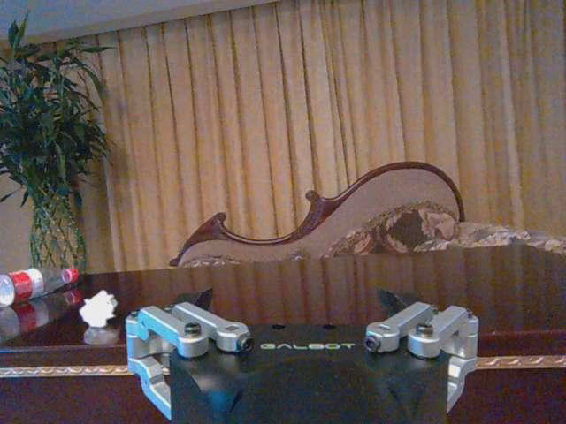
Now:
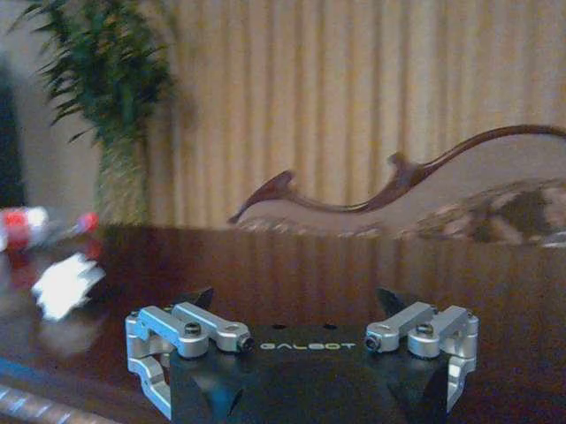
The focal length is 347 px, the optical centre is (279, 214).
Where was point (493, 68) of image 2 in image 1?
[377, 116]
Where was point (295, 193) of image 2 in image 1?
[229, 232]
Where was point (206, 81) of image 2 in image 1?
[135, 136]
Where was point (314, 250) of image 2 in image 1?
[248, 272]
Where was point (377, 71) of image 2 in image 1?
[288, 122]
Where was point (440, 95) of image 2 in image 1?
[341, 139]
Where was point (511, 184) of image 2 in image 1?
[396, 208]
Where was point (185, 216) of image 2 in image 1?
[123, 265]
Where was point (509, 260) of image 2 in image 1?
[364, 262]
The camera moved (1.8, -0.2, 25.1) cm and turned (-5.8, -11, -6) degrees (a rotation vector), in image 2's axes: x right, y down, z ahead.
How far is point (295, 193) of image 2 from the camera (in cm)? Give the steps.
Match in image 1: (229, 232)
Lens distortion: small
With the camera's turn undone = (229, 232) rotated by (5.8, 11, 6) degrees = (296, 195)
Disparity in y = 195 - 193 = 2 px, too small to triangulate
Depth: about 183.5 cm
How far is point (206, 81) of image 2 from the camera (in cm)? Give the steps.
Match in image 1: (135, 136)
Lens distortion: small
With the camera's turn undone = (135, 136) rotated by (5.8, 11, 6) degrees = (215, 93)
Disparity in y = 93 - 81 = 12 px
Pixels from centre = 93 - 214 = -121 px
Depth = (focal length * move down - pixels from centre * move ahead) / disparity = (347 * (-0.2) - (-121) * 25.1) / 12 = (-69.4 - (-3037.1)) / 12 = 2967.7 / 12 = 247.3 cm
